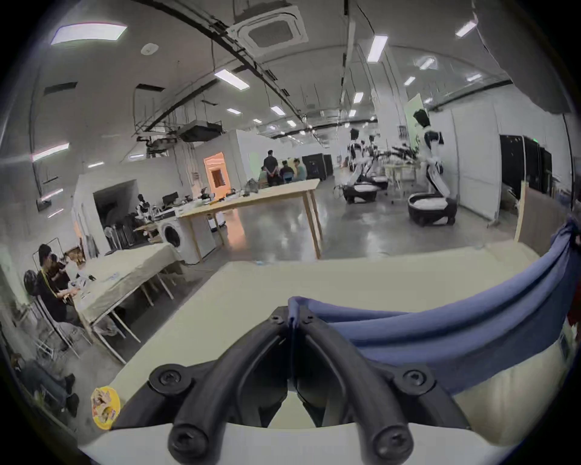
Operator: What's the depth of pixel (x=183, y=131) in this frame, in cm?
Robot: 465.8 cm
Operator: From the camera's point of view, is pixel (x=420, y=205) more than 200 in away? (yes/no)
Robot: No
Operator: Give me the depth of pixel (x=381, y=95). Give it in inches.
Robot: 145.7 in
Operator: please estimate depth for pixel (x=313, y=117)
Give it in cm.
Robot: 686.5 cm
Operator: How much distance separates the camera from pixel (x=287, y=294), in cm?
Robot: 69.8 cm
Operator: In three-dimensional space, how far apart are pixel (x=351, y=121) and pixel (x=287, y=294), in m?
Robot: 8.045 m
